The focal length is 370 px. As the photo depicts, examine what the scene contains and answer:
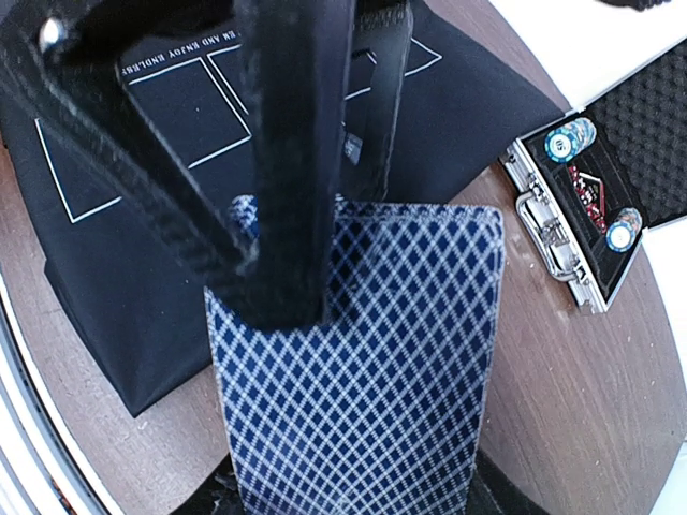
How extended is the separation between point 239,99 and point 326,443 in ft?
0.892

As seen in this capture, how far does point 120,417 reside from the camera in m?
0.188

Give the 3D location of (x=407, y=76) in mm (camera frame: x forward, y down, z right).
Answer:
(336, -180, 59)

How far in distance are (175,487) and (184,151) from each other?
9.25 inches

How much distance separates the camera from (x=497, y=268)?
68 millimetres

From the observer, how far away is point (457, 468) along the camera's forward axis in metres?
0.069

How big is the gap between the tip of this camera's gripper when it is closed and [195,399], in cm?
15.9

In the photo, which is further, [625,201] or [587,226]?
[625,201]

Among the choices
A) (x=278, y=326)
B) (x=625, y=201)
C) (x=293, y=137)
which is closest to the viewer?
(x=293, y=137)

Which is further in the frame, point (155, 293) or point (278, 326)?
point (155, 293)

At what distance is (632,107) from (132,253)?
56.5cm

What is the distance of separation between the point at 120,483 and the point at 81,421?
1.92 inches

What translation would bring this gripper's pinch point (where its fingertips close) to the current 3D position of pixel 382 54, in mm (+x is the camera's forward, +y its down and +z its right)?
(28, -128, 11)

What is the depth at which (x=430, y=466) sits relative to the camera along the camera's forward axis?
70 mm

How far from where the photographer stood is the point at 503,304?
313 millimetres

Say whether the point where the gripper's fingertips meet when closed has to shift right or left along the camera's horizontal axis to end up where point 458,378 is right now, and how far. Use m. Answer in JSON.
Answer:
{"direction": "right", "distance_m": 0.021}

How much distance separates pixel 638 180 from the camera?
393 mm

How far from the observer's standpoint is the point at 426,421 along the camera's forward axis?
0.230 feet

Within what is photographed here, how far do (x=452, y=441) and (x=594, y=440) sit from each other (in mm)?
406

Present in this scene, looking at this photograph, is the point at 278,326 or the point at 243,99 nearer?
the point at 278,326

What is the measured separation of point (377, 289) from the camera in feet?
0.222

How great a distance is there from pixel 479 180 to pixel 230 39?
27.3 cm

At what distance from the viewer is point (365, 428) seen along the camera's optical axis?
70 millimetres

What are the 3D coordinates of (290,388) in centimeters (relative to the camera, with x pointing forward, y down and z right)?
(6.9, 2.7, -1.2)

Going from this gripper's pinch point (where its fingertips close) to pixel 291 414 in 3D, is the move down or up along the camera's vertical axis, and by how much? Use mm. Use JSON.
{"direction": "up", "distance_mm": 22}

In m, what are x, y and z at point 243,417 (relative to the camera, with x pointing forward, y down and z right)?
(0.069, 0.034, -0.022)

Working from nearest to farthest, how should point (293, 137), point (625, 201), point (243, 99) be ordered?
point (293, 137) → point (243, 99) → point (625, 201)
